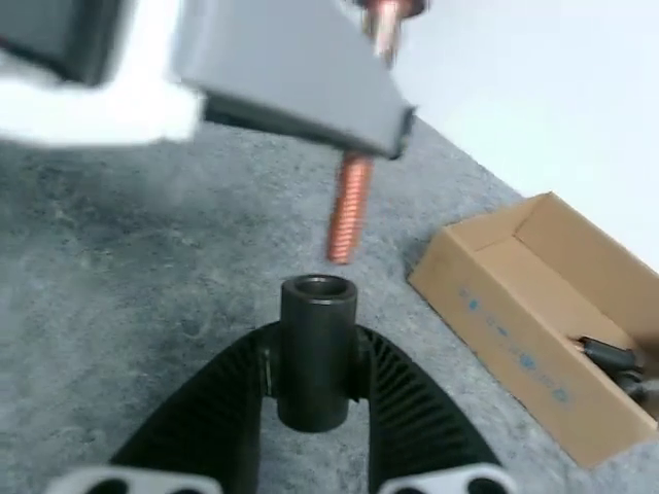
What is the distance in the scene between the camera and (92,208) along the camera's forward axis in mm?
271

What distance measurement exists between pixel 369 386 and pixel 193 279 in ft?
0.575

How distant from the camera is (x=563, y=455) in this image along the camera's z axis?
25.5 centimetres

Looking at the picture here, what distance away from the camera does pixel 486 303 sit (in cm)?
27.2

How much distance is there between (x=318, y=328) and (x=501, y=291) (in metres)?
0.183

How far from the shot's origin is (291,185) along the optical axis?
0.355m

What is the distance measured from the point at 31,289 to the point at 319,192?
201 mm

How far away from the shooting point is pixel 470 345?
11.35 inches

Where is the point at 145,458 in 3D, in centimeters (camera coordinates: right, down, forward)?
(-3.1, 3.4, 7.4)

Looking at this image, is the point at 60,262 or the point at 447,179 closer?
the point at 60,262

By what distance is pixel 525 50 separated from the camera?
448 mm

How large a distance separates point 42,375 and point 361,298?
0.555 feet

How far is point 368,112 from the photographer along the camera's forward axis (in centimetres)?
9.1

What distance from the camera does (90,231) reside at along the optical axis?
258mm

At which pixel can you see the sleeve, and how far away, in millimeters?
(320,309), 105 millimeters

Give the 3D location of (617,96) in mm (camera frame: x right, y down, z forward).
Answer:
(239, -131, 404)

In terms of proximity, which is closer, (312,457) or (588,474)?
(312,457)

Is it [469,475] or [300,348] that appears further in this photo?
[300,348]
